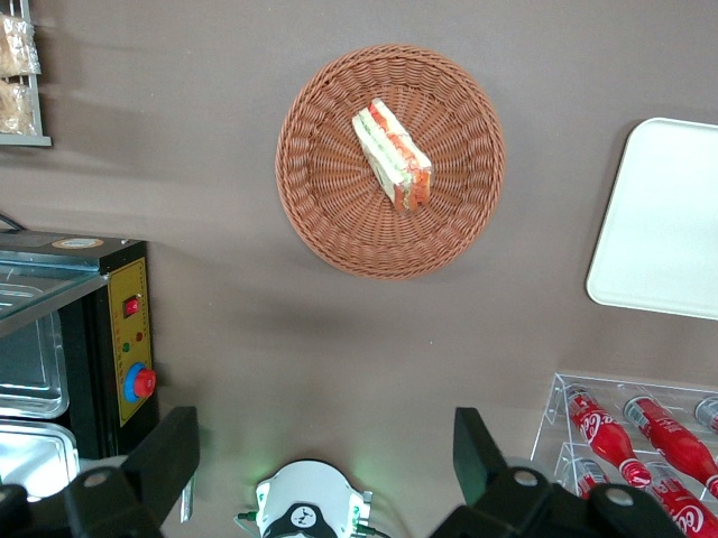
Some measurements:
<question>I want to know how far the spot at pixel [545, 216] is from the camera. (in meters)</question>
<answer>0.621 meters.</answer>
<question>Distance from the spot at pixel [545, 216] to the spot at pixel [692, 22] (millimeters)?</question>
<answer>288 millimeters.</answer>
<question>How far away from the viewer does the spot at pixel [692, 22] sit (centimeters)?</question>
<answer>54.6 centimeters.</answer>
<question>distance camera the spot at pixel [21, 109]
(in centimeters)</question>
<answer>56.6 centimeters.</answer>
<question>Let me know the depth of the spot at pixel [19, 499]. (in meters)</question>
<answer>0.101 meters.</answer>
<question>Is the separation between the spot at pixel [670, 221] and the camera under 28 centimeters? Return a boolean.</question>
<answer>False</answer>
